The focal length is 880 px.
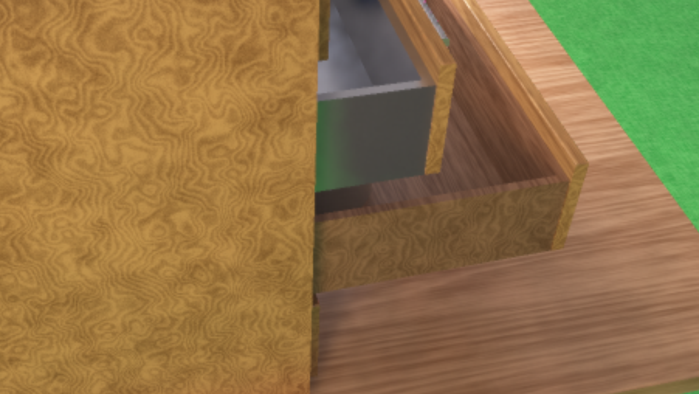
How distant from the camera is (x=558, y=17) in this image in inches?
111.44

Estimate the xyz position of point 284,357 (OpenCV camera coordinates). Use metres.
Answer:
(-0.056, 0.137, 0.757)

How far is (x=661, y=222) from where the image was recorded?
3.294 ft

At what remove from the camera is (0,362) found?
66.3 cm

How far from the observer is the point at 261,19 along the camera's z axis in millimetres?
513

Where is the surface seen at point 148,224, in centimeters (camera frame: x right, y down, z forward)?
(-13.9, 1.8, 60.5)

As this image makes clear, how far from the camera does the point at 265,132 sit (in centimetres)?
57.5

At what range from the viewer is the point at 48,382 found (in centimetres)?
69.5

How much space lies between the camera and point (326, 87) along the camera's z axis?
741 millimetres

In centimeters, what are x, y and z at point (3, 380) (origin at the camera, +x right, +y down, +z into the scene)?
(-26.7, 14.1, 67.9)

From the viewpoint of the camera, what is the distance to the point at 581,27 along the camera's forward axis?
279.7cm

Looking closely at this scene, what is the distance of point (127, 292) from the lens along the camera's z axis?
0.647 meters
